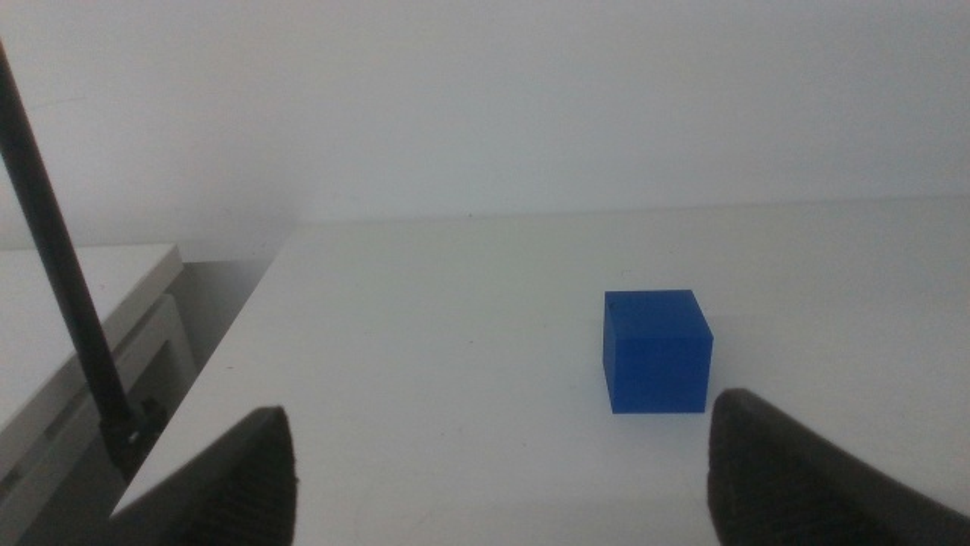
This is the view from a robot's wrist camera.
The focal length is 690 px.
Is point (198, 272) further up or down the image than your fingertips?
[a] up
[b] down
[a]
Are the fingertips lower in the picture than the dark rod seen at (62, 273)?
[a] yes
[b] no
[a]
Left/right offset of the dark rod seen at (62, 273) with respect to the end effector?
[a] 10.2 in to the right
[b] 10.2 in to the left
[b]
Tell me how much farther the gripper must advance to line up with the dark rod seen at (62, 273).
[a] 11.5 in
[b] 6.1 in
[a]
